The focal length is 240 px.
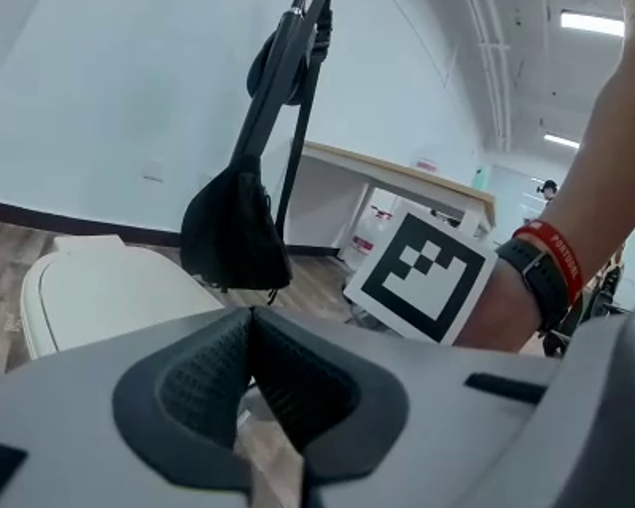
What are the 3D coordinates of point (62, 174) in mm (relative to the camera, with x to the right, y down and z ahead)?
(-995, -255, 583)

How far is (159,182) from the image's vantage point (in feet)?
2.96

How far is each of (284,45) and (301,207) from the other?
49.26 inches

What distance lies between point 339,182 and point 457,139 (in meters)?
2.90

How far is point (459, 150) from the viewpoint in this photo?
147.34 inches

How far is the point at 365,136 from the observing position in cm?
178.8

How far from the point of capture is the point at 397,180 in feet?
3.21

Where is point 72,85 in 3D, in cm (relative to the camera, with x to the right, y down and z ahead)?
(-88.5, -58.1, 44.0)

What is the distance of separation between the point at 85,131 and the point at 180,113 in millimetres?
423

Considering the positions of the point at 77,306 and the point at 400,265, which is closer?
the point at 400,265

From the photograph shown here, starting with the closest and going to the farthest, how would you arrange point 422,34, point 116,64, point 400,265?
point 400,265, point 116,64, point 422,34

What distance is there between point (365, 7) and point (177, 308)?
2069 millimetres

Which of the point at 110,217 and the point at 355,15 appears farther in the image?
the point at 355,15

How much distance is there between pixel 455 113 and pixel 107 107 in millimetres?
4077

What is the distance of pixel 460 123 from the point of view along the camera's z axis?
11.008 ft

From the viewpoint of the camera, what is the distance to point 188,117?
0.84 metres

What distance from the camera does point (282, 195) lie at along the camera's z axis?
0.67 m

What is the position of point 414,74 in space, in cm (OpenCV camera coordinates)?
(104.8, -162.9, 193.5)

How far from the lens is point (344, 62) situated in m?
1.30

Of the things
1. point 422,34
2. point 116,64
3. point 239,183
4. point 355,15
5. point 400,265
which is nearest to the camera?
point 400,265

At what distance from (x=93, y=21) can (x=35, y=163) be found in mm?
625

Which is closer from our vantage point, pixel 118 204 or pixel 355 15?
pixel 118 204

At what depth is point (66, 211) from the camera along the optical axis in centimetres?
65.9
